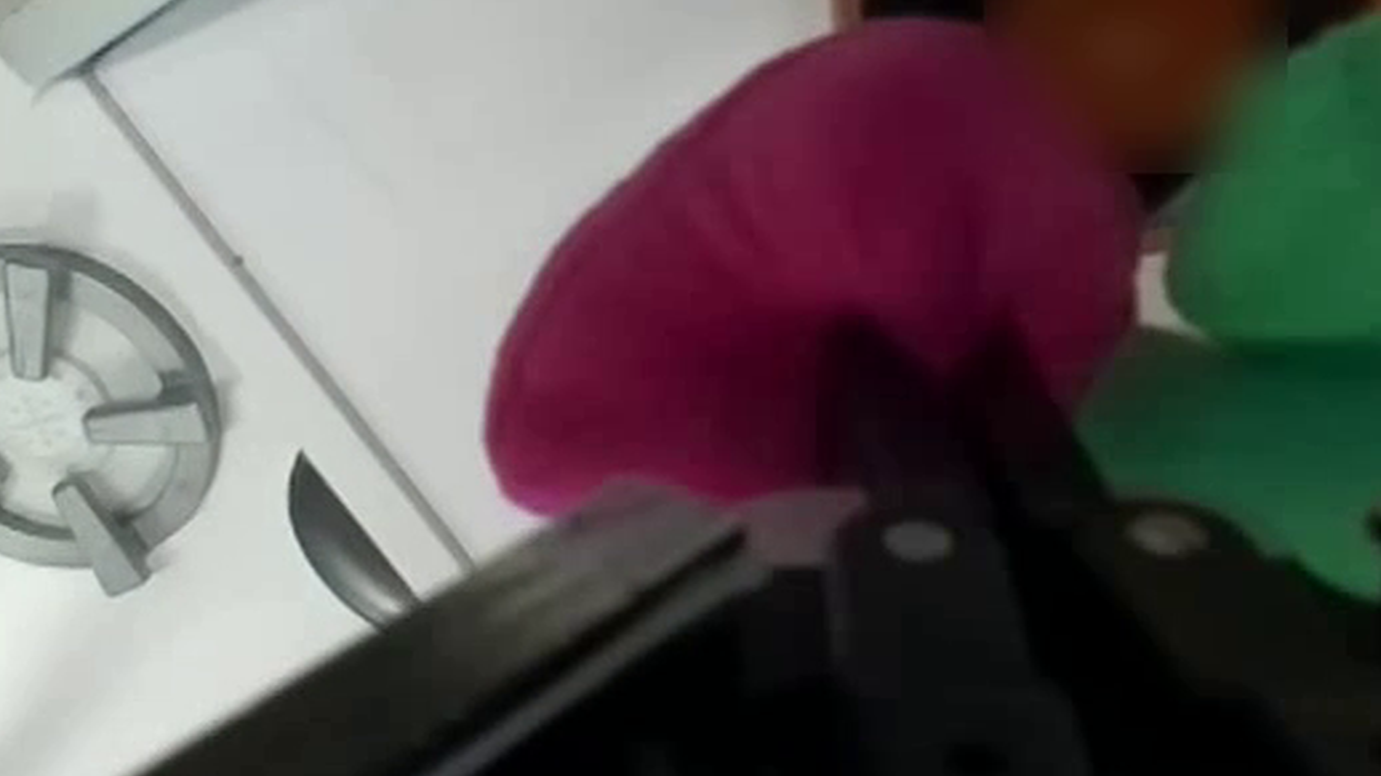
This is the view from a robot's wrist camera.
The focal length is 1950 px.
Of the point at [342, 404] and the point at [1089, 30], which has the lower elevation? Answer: the point at [342, 404]
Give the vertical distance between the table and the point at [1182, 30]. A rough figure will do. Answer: 3 centimeters
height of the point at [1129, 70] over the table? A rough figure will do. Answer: 3 centimeters
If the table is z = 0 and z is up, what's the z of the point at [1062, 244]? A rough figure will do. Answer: 6 centimeters
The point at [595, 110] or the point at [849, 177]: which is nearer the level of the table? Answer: the point at [595, 110]
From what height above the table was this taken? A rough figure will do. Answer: 22 centimeters
